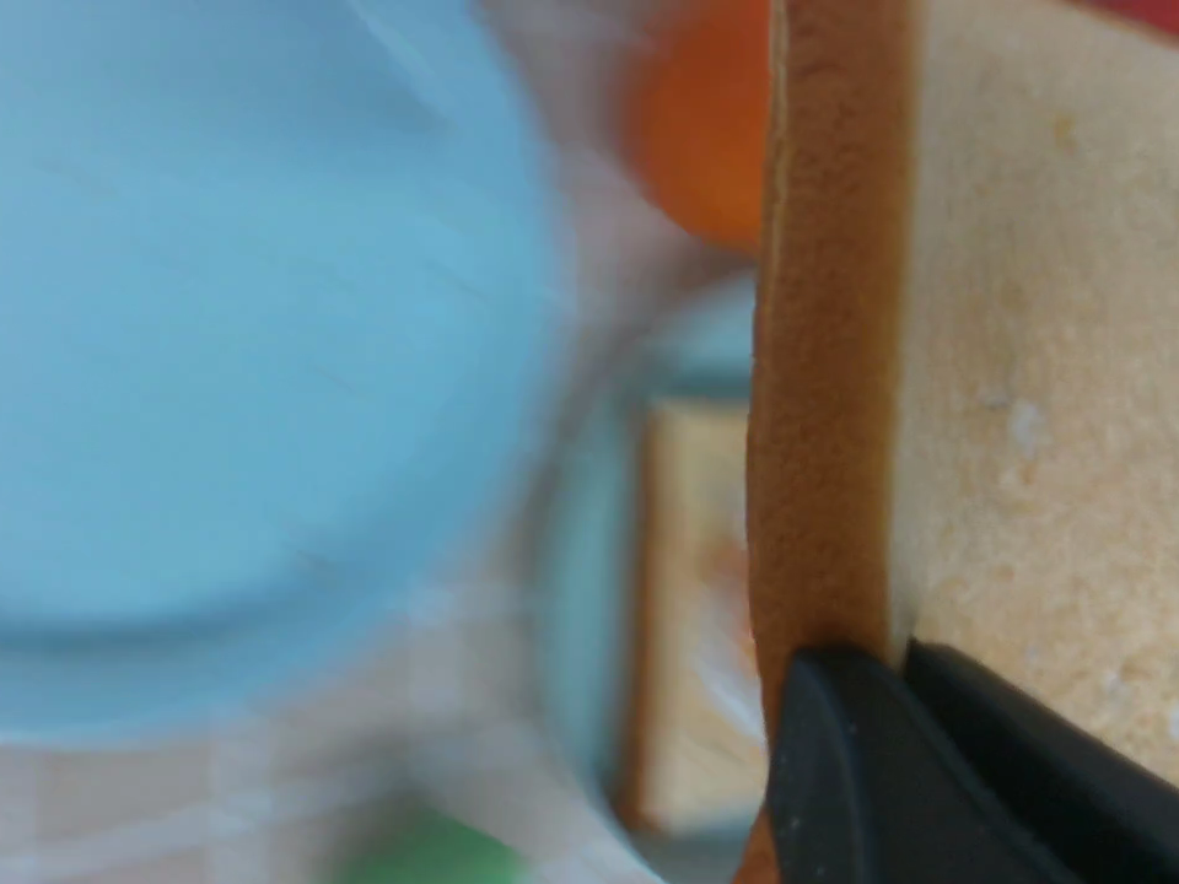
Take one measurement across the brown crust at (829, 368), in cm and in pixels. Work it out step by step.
Real size ~ 1.3 cm
Opposite edges: (754, 366), (900, 371)
Size in pixels = sqrt((900 - 754)**2 + (371 - 366)**2) = 146 px
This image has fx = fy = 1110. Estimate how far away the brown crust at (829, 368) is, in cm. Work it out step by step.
Distance from the camera = focal length * real size / size in pixels = 1110 * 1.3 / 146 = 9.9 cm
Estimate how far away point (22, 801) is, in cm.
22.0
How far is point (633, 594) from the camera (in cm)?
29.7
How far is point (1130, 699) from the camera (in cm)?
15.4
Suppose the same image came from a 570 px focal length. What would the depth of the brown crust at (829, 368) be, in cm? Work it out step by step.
Distance from the camera = focal length * real size / size in pixels = 570 * 1.3 / 146 = 5.1 cm
